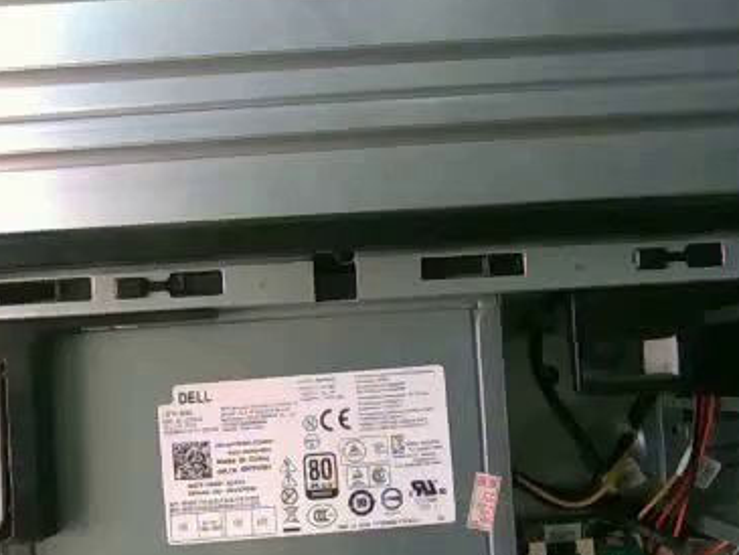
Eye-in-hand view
Looking through the camera, the surface at <606, 266> is about 212 millimeters away.
The surface at <92, 428> sits 208 millimeters from the camera.
Of the two, the surface at <369, 495> and the surface at <476, 104>, the one nearest the camera is the surface at <369, 495>.
The power-supply box at pixel <270, 452> appears at a camera distance of 210 millimeters.
Of the surface at <300, 339> and the surface at <555, 477>, the more remote from the camera is the surface at <555, 477>.
The surface at <432, 491> sits 211 millimeters from the camera.
From the surface at <606, 266> to the power-supply box at pixel <270, 452> it is 101 millimeters.
